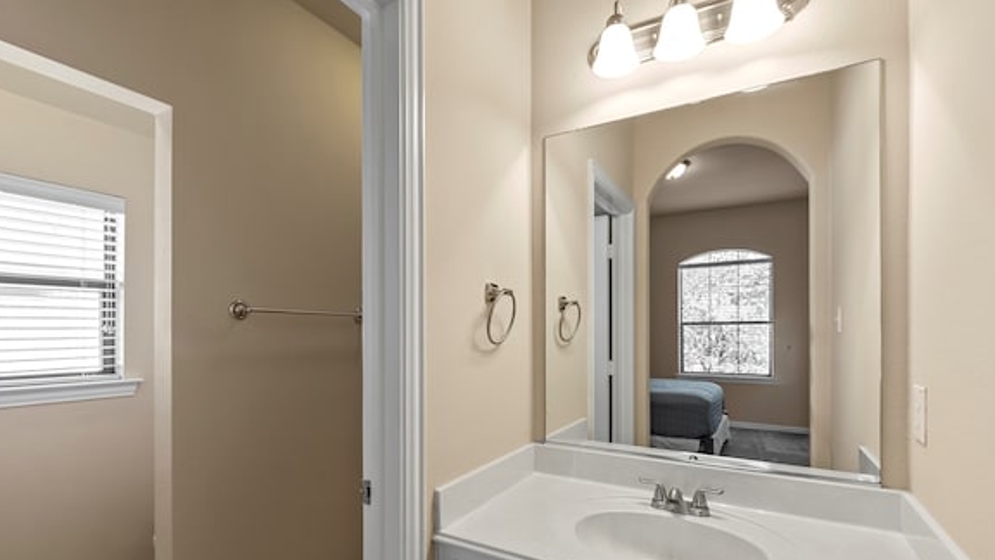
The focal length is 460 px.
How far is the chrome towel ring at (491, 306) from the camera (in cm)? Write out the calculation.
Edge pixels: (495, 283), (495, 347)
Real span ≈ 19.2 cm
Apparent span = 347 - 283 = 64 px
Depth = focal length · real span / apparent span = 460 · 19.2 / 64 = 138.0 cm
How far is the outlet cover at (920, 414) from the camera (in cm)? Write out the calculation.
Edge pixels: (919, 384), (920, 445)
Real span ≈ 13.2 cm
Apparent span = √((920 - 919)² + (445 - 384)²) = 61 px
Depth = focal length · real span / apparent span = 460 · 13.2 / 61 = 99.5 cm
